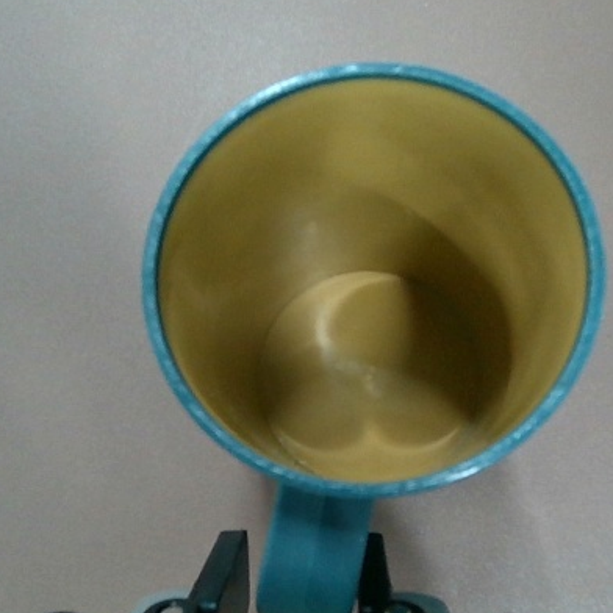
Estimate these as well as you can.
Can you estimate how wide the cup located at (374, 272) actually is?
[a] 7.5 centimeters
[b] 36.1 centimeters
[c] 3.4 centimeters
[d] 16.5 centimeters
a
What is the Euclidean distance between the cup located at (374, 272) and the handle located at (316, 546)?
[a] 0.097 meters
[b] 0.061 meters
a
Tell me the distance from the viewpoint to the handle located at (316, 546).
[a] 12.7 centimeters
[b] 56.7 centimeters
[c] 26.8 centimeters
a
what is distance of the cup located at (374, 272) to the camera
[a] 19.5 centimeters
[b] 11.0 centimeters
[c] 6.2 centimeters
a
